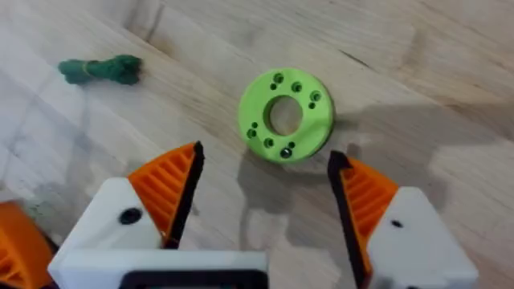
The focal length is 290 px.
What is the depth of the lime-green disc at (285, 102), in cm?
26.5
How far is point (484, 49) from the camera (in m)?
0.238
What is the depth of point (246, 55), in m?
0.298
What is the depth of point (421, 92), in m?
0.253
